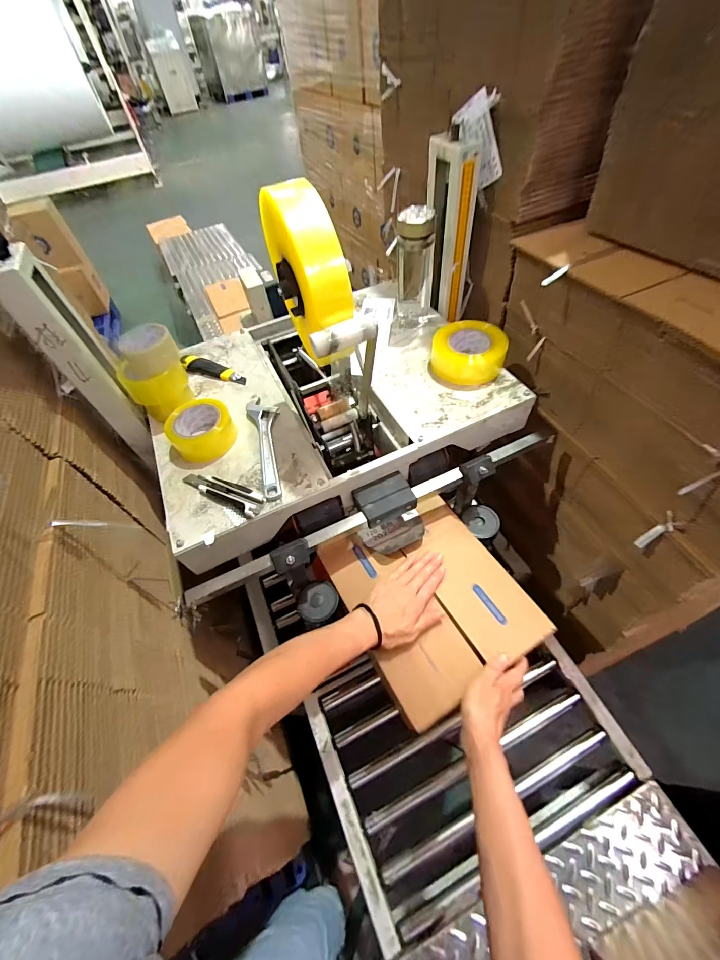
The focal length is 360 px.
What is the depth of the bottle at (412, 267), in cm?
77.3
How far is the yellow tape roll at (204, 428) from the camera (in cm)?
66.9
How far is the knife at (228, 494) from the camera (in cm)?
60.1
